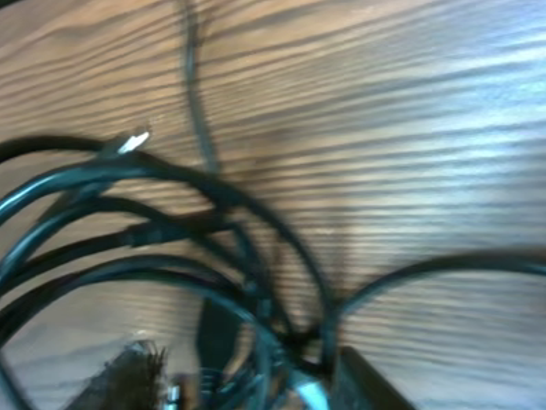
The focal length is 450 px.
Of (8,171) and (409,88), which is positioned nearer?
(409,88)

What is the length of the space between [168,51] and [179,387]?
146mm

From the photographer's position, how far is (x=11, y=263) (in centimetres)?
11.8

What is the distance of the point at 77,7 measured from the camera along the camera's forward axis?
0.706 ft

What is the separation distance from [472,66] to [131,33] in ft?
0.470

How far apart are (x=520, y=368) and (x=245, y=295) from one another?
0.273ft

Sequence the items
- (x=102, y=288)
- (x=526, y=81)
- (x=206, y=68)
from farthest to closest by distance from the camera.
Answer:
(x=102, y=288), (x=206, y=68), (x=526, y=81)

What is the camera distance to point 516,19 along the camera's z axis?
4.72 inches

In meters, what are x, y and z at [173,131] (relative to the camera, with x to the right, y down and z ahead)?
(-0.042, -0.031, 0.187)

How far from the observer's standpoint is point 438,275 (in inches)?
5.34

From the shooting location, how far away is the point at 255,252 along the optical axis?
162mm

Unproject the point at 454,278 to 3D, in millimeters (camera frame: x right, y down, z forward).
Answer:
(53, 22, 133)

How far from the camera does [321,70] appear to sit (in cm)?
15.0

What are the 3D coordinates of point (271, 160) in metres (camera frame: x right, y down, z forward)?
(-0.001, -0.016, 0.163)

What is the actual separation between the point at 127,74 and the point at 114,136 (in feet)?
0.096

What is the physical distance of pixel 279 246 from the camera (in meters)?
0.164

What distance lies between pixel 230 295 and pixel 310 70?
8.0 cm

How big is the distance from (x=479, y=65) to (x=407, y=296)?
0.070m

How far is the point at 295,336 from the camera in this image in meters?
0.158

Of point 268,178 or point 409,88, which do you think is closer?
point 409,88

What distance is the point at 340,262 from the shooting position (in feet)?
0.498

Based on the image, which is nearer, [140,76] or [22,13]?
[140,76]

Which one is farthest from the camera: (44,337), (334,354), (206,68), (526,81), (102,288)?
(44,337)
